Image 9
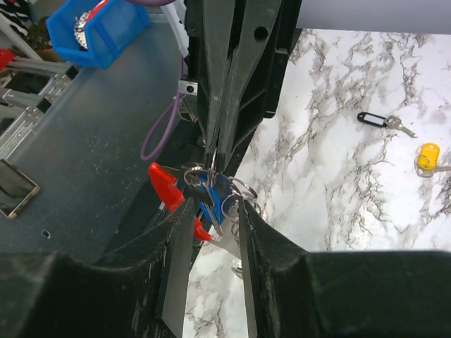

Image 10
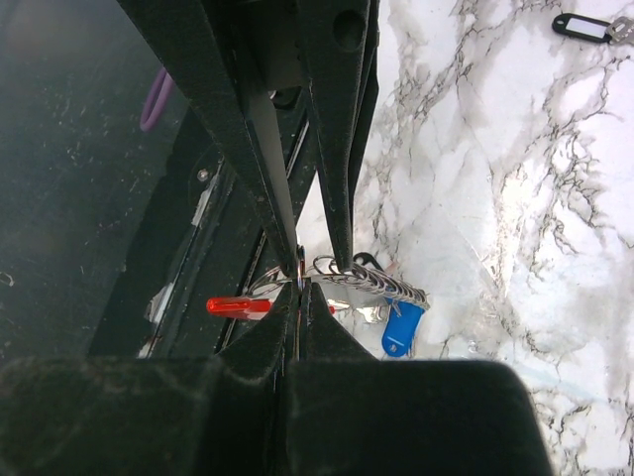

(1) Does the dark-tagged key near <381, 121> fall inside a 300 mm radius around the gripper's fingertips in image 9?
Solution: no
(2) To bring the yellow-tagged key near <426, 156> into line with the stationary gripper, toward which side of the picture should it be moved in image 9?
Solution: left
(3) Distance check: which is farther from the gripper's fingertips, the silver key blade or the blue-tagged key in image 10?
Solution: the silver key blade
